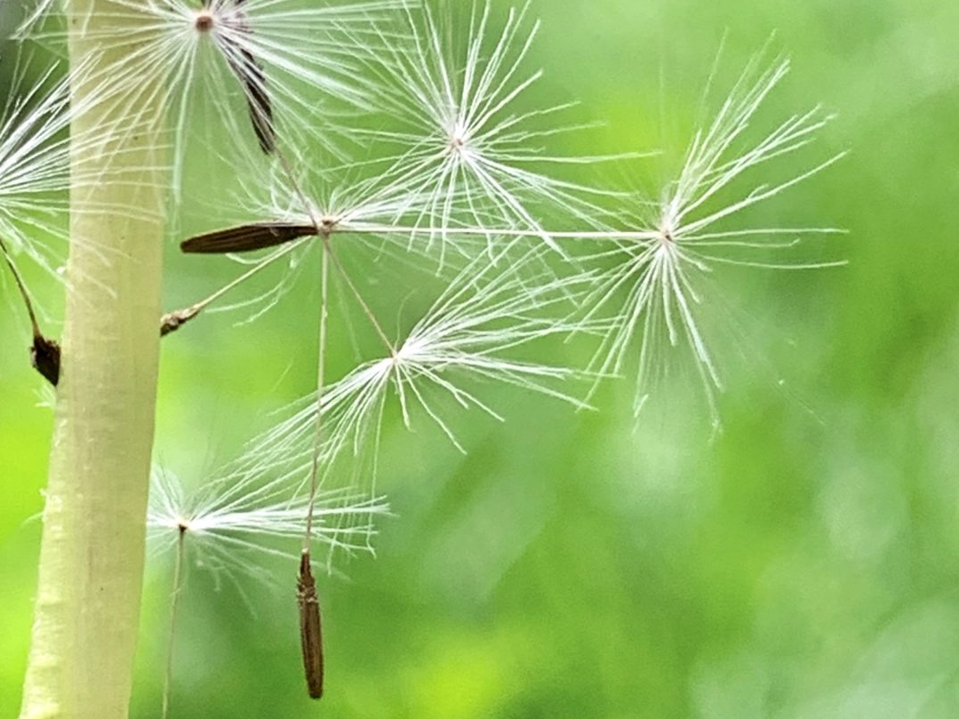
spatial distance the brown seed seen at (309,627) to the dandelion seed seen at (703,234): 21 mm
